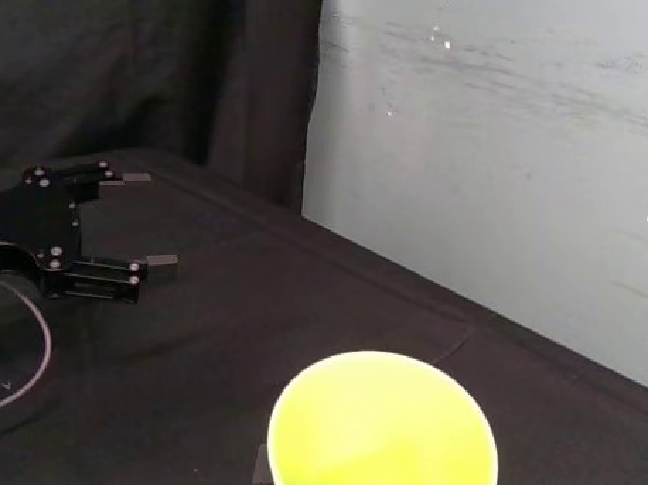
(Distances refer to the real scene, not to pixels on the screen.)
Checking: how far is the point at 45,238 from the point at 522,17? 23.7 inches.
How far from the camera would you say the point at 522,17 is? 26.9 inches.
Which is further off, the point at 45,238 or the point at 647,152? The point at 647,152.
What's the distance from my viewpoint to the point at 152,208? 25.5 inches.
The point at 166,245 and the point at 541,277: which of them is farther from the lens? The point at 541,277.
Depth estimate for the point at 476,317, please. 19.3 inches.
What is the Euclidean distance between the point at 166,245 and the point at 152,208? 3.8 inches.
